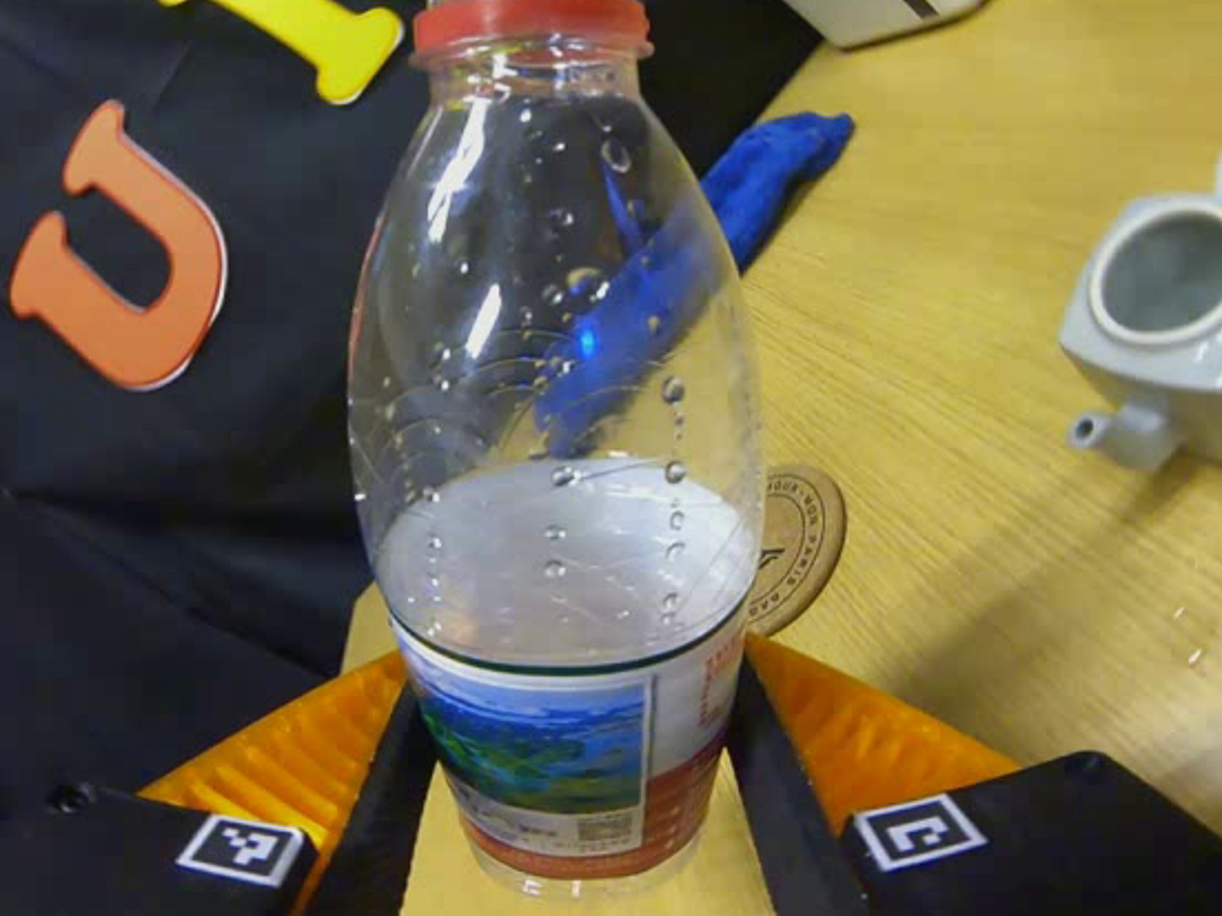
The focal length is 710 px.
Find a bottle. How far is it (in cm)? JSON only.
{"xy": [551, 344], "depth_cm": 8.4}
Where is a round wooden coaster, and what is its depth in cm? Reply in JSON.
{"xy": [808, 515], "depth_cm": 25.1}
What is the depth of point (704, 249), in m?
0.09
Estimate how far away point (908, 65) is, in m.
0.43
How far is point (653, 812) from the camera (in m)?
0.11
